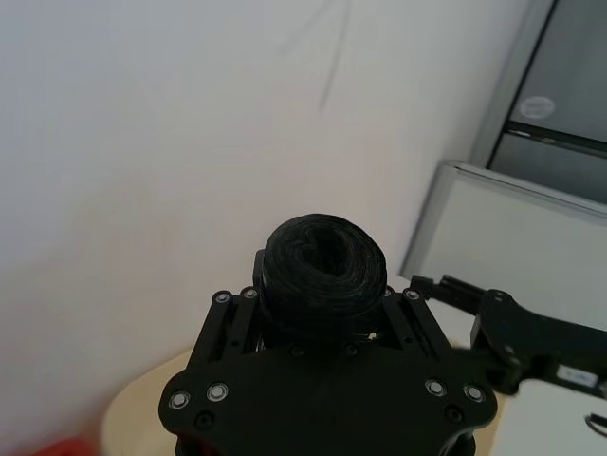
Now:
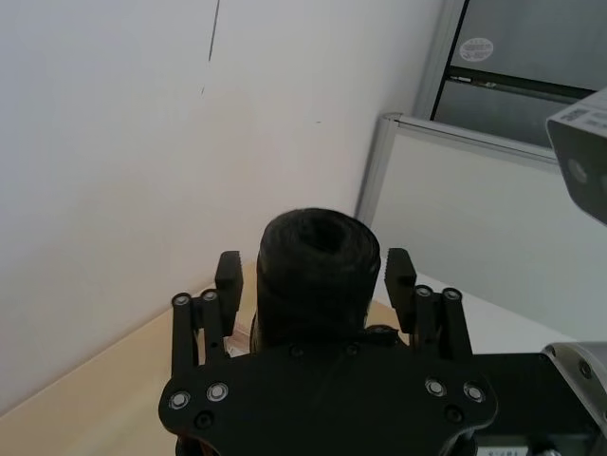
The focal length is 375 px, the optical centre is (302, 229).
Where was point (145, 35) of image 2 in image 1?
[285, 93]
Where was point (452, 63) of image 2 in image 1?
[512, 118]
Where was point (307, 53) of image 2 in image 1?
[391, 107]
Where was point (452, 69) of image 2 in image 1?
[511, 124]
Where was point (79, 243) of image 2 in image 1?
[209, 250]
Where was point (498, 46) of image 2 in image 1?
[558, 105]
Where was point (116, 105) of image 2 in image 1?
[256, 145]
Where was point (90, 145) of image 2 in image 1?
[234, 174]
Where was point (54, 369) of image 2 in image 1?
[172, 352]
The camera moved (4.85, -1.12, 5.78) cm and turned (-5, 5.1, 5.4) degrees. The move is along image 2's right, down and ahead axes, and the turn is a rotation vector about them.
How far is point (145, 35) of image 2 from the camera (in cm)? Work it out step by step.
Same point in image 1: (285, 93)
Lens distortion: small
With the camera's turn undone = (285, 93) rotated by (5, -5.1, -5.4) degrees = (235, 57)
Parallax in x = 235 - 145 = 90 px
Pixels from centre = 235 - 302 = -67 px
Depth = (focal length · move right - pixels from centre · move ahead) / parallax = (375 · 4.85 - (-67) · 5.78) / 90 = (1818.75 - (-387.26)) / 90 = 2206.01 / 90 = 24.5 cm
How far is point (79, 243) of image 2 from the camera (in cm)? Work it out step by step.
Same point in image 1: (209, 250)
Lens distortion: small
With the camera's turn undone = (209, 250) rotated by (5, -5.1, -5.4) degrees = (174, 228)
Parallax in x = 174 - 79 = 95 px
Pixels from centre = 174 - 302 = -128 px
Depth = (focal length · move right - pixels from centre · move ahead) / parallax = (375 · 4.85 - (-128) · 5.78) / 95 = (1818.75 - (-739.84)) / 95 = 2558.59 / 95 = 26.9 cm
